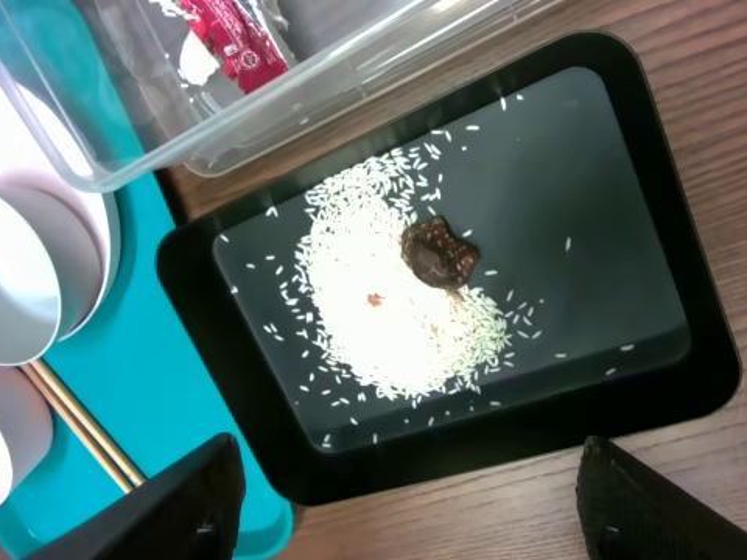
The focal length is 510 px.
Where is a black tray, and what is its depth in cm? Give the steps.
Position in the image: (576, 181)
Edge pixels: (385, 126), (497, 462)
Span in pixels = sqrt((497 - 385)^2 + (462 - 126)^2) = 354 px
Physical span: about 19.2 cm
Distance from the camera = focal length * physical span / span in pixels = 510 * 19.2 / 354 = 27.7 cm
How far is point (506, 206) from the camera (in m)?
0.271
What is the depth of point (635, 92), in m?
0.222
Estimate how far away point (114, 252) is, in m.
0.325
